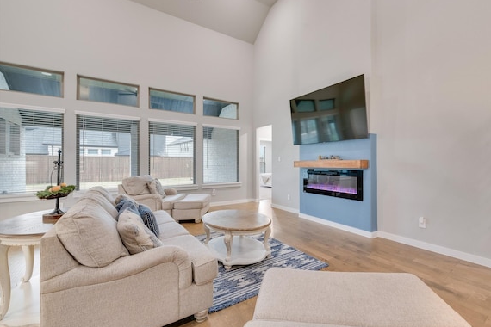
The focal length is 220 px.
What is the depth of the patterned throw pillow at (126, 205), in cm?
229.1
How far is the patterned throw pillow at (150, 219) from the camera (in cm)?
218.9
